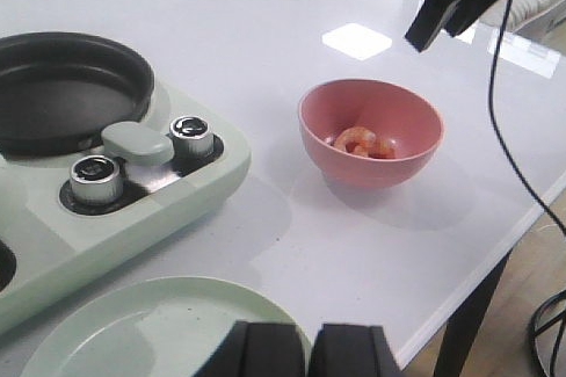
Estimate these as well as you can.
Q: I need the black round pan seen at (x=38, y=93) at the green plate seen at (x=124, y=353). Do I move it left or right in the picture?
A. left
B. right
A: B
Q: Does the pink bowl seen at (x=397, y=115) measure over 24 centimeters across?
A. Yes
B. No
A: B
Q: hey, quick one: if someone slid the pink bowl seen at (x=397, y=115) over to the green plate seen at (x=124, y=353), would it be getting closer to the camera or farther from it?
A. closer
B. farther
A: A
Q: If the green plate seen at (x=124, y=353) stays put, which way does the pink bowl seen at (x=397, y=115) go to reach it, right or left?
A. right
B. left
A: B
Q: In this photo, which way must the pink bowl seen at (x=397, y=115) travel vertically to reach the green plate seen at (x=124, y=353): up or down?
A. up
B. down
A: B
